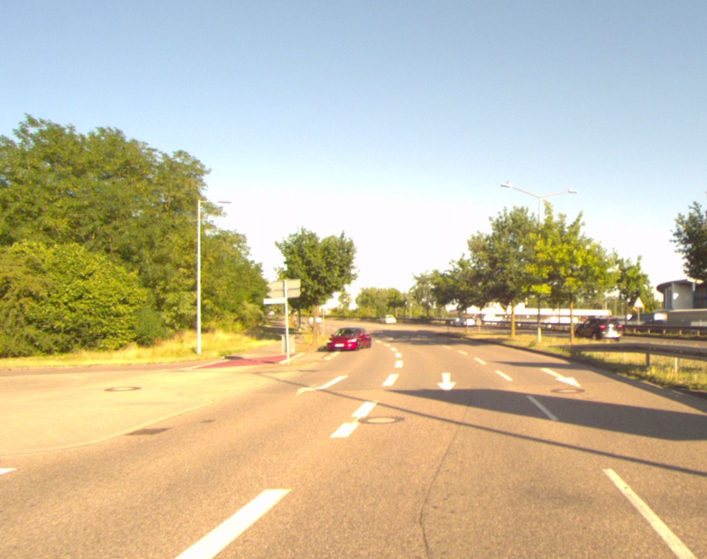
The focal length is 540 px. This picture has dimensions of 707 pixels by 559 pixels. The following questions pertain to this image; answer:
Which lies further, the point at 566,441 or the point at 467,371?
the point at 467,371

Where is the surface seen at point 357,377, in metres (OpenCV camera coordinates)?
(0.31, 3.12, 17.45)

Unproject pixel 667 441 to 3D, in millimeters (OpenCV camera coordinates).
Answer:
(4352, 2225, 6511)

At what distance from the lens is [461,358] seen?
78.3 ft

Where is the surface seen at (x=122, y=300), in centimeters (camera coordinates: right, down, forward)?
(-1157, 133, 3323)

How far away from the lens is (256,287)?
80594 millimetres

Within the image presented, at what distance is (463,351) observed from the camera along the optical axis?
2856 centimetres

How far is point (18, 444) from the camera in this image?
941 cm

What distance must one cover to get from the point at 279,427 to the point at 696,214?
2880 centimetres

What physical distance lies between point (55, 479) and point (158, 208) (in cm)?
3823

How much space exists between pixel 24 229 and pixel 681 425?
44.4m

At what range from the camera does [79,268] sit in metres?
31.2

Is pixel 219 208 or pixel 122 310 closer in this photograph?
pixel 122 310

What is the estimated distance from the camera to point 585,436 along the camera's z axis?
24.0ft

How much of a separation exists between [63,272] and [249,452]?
26090 mm

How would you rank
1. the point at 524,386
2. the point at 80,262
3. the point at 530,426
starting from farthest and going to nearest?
the point at 80,262 > the point at 524,386 > the point at 530,426

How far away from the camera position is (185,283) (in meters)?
40.2

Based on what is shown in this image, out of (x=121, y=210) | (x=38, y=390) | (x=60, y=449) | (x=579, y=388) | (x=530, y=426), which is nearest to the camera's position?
(x=530, y=426)

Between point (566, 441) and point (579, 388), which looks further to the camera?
point (579, 388)

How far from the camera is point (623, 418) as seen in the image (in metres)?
8.25

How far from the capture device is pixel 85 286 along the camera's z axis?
102 feet

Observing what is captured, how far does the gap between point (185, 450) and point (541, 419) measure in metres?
5.57

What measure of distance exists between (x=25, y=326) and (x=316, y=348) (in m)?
14.6
